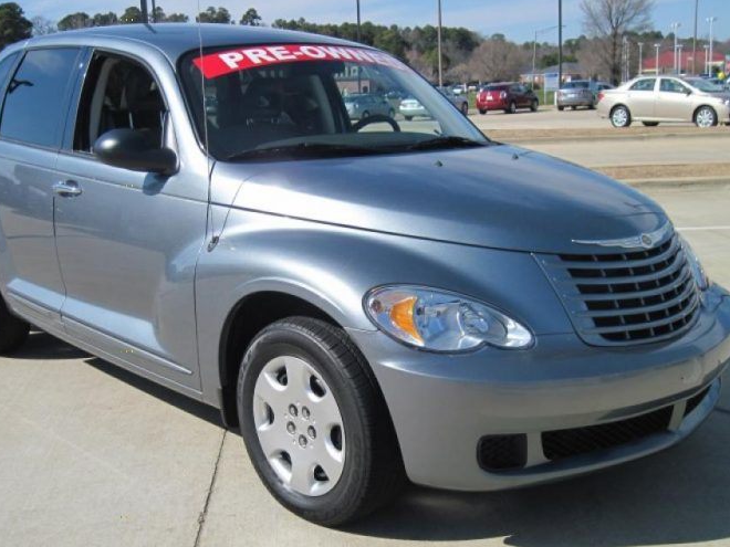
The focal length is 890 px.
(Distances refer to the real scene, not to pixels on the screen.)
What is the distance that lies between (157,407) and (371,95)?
1.94 meters

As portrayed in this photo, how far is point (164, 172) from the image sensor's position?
379 centimetres

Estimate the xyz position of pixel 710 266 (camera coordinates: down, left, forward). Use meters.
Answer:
(-0.05, -2.88, 7.49)

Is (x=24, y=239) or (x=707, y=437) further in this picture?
(x=24, y=239)

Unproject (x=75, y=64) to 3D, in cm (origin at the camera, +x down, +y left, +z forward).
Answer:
(-108, 149, 457)

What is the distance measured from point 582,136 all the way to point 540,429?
68.2 feet

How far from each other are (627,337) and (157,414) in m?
2.44

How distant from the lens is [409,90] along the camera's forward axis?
185 inches

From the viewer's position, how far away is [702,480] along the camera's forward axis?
362 cm

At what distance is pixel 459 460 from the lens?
2911mm

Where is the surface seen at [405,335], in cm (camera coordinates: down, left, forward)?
(20, -13, 291)

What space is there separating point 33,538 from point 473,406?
170 centimetres

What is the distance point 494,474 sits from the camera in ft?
9.65

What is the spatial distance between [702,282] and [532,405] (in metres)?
1.41

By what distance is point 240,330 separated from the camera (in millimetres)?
3567

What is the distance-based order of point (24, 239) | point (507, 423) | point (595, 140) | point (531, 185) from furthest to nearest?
point (595, 140) > point (24, 239) > point (531, 185) > point (507, 423)

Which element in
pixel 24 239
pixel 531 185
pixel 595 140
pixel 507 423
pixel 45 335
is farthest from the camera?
pixel 595 140

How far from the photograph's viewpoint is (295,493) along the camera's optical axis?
3.31m

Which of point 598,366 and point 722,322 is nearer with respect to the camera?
point 598,366

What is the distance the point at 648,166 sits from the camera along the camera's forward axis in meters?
14.5

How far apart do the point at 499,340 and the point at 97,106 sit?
8.51ft

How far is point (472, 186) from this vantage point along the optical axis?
3.40 metres

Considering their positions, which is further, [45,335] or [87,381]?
[45,335]
